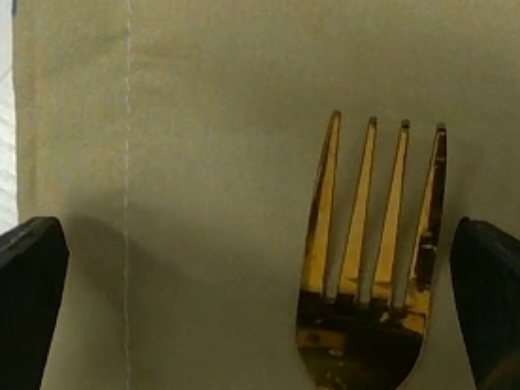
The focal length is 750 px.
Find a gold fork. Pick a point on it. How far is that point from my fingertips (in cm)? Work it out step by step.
Where the fingertips would meet: at (253, 235), depth ≈ 14.9 cm
Gold fork: at (358, 340), depth ≈ 15.2 cm
Ahead = object depth − fingertip depth = 15.2 − 14.9 = 0.3 cm
Right of the fingertips ≈ 2.2 cm
Down from the fingertips ≈ 2.2 cm
Distance = √(ahead² + right² + down²) = √(0.3² + 2.2² + 2.2²) = 3.1 cm
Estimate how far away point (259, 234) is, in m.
0.15
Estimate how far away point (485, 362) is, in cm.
12.6
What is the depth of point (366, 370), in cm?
15.2
